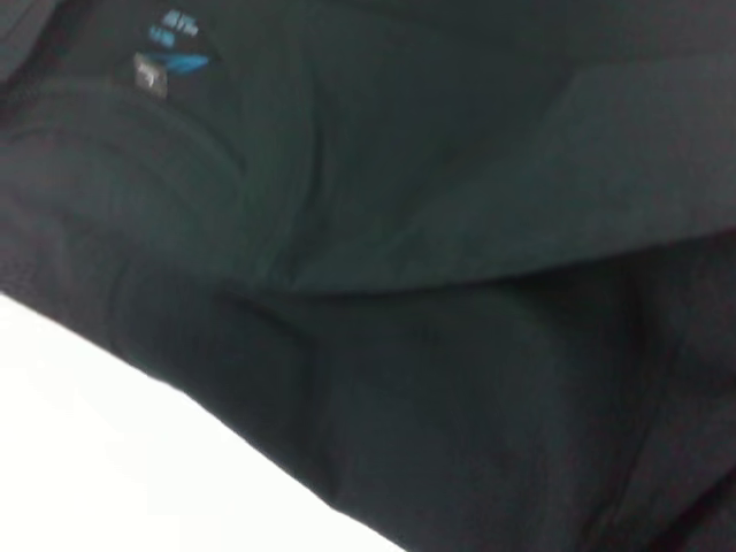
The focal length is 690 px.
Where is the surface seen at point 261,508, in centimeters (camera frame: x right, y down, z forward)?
(-4.0, 8.1, 24.6)

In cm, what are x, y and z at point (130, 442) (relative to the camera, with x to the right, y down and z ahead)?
(-9.5, 6.4, 27.4)

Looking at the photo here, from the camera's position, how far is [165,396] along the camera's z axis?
27.2 centimetres

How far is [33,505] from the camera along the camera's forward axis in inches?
11.20

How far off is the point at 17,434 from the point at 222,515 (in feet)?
0.355

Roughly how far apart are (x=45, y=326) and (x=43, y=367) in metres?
0.018

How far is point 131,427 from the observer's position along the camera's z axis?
27.5cm

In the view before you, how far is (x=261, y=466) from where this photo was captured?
0.822ft

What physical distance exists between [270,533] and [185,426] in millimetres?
53

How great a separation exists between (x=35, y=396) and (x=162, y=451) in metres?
0.072

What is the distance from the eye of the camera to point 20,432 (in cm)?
29.6

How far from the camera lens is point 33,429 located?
0.963 ft

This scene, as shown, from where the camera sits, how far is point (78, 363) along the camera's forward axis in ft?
0.957

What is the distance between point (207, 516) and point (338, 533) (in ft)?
0.169

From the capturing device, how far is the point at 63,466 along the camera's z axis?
283 mm

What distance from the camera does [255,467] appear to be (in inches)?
9.89

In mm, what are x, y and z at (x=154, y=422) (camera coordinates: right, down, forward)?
(-85, 56, 271)
